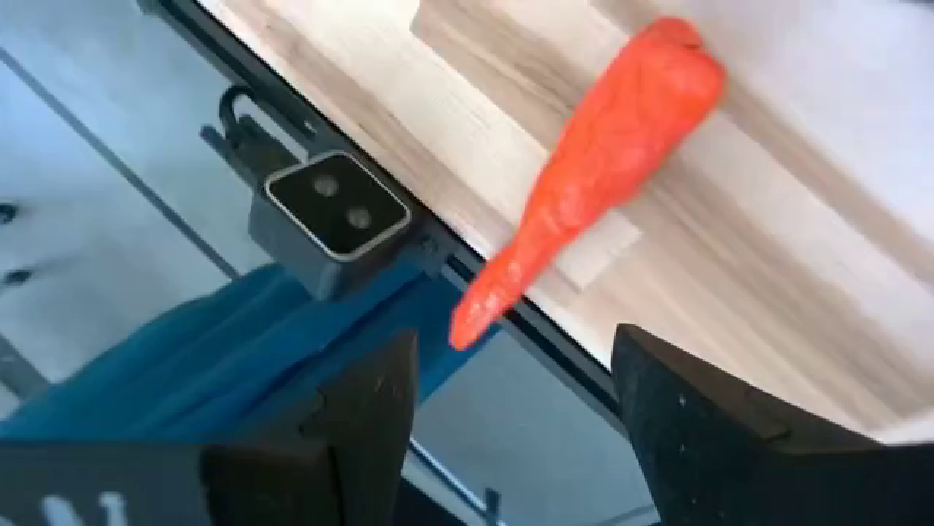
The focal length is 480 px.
how far in front of the tool tip is the loose carrot at (599, 167), along the approach
Roughly is fine.
Answer: 4 cm.
Tell me the up/down offset of the loose carrot at (599, 167) relative to the end effector's line of sight in the wrist image. Roughly is fine.
Answer: Up: 3 cm.
quick check: the loose carrot at (599, 167) left or right of the tool tip
Answer: Right.
